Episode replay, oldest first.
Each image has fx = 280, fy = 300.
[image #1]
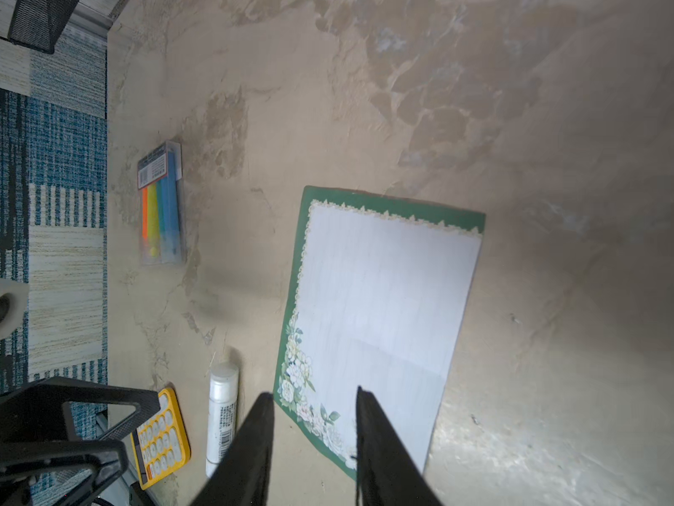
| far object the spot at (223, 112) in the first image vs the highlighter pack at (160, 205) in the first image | the highlighter pack at (160, 205) in the first image |
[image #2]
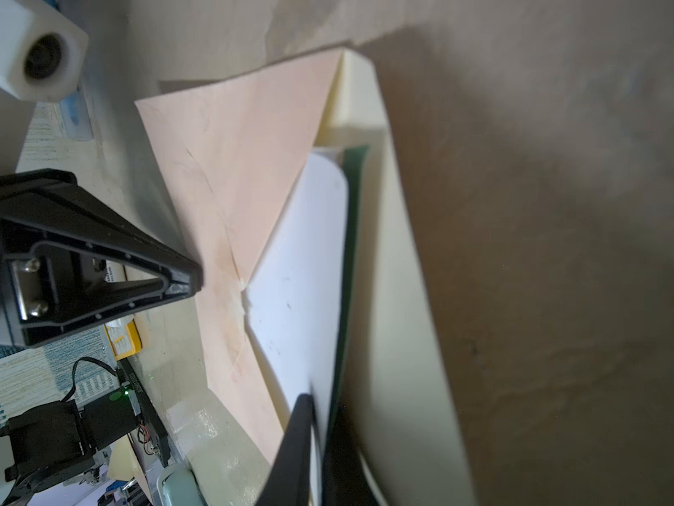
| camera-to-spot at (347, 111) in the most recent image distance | 6 cm |
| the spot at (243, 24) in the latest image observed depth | 8 cm |
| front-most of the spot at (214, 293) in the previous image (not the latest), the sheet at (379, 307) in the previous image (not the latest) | the sheet at (379, 307) in the previous image (not the latest) |
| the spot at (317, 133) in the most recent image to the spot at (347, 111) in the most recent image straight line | 1 cm |
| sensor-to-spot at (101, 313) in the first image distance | 55 cm |
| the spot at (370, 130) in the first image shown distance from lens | 18 cm |
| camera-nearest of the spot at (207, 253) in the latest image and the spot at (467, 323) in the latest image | the spot at (467, 323) in the latest image |
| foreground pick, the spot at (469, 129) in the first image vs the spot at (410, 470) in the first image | the spot at (410, 470) in the first image |
